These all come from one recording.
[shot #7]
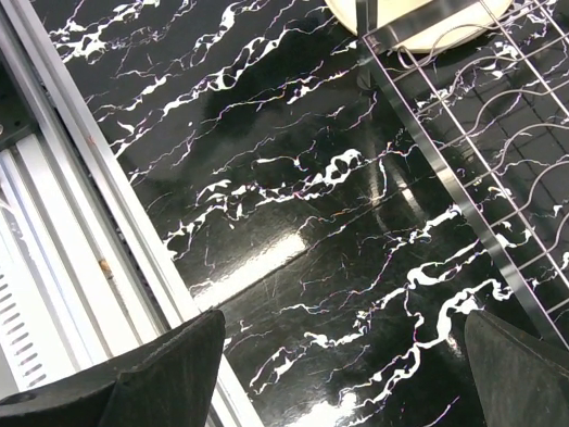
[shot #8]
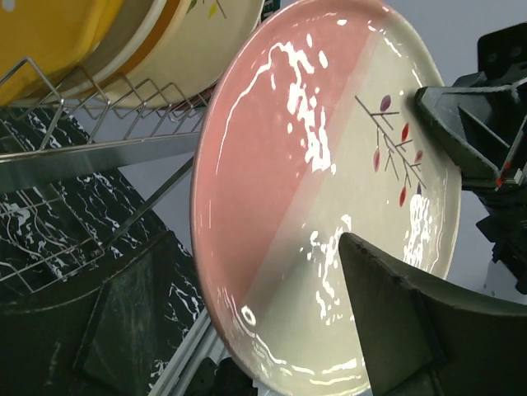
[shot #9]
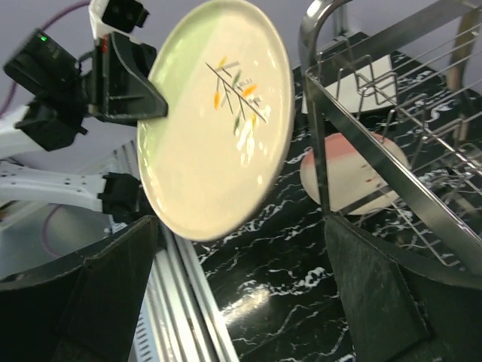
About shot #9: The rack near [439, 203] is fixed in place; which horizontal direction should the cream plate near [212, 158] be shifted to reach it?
Right.
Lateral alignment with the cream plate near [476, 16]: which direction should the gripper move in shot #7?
Right.
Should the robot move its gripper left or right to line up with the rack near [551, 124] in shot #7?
Right.
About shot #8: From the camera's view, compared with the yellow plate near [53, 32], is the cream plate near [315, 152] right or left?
Right.
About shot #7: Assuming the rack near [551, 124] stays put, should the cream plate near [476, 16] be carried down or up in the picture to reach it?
Down.
